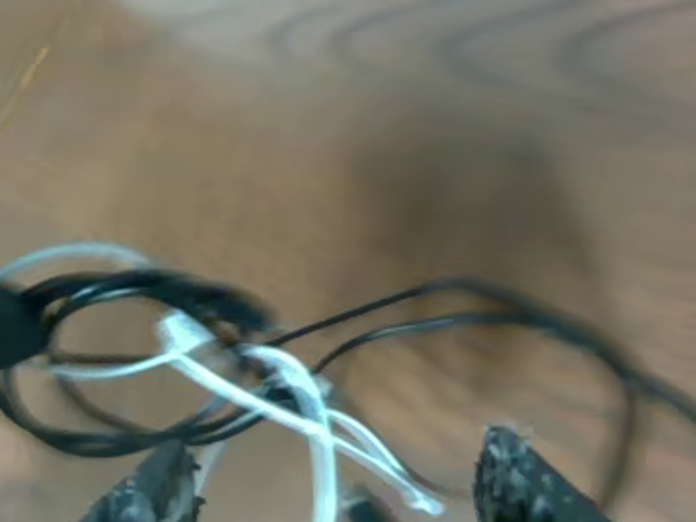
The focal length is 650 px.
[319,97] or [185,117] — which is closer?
[319,97]

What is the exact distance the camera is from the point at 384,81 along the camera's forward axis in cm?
47.9

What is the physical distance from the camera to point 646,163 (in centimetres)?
33.6

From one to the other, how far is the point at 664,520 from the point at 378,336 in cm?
17.3

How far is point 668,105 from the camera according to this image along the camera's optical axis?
0.34 metres

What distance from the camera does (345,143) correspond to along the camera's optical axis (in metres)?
0.47

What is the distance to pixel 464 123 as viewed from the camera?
1.368 ft

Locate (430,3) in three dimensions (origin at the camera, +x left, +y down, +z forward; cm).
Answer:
(-6.1, -19.2, 48.6)

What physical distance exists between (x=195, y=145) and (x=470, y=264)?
1.047 feet

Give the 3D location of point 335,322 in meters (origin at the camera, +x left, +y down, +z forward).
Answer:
(0.008, 0.038, 0.407)

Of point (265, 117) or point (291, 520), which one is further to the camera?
point (265, 117)

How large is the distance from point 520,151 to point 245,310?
0.22 m

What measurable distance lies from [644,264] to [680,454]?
8.9 centimetres

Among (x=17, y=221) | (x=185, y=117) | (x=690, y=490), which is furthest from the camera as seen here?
(x=17, y=221)

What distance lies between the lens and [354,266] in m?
0.42

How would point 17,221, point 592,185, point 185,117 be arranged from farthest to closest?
1. point 17,221
2. point 185,117
3. point 592,185

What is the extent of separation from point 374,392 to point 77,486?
0.27 m

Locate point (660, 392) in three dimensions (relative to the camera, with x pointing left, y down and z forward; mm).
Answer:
(-136, 57, 288)

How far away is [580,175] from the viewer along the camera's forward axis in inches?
13.96

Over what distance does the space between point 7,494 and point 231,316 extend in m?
0.42

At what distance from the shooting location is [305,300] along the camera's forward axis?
43.0 centimetres

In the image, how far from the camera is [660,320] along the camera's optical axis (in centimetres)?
30.0

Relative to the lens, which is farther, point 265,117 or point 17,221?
point 17,221
